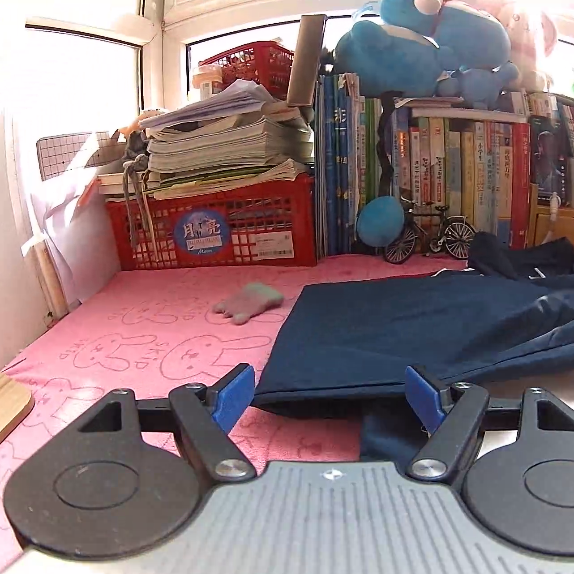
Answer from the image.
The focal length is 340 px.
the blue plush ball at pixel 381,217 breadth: 66 millimeters.
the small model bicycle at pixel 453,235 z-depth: 499 millimeters.
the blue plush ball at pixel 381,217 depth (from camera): 459 millimeters.
